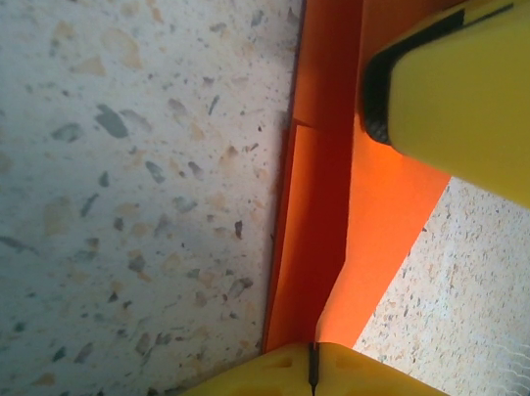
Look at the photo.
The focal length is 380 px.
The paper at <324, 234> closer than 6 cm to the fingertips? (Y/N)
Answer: Y
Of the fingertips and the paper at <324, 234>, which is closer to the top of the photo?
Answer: the paper at <324, 234>
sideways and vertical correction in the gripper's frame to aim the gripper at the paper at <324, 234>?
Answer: 0.2 cm to the right, then 3.2 cm up
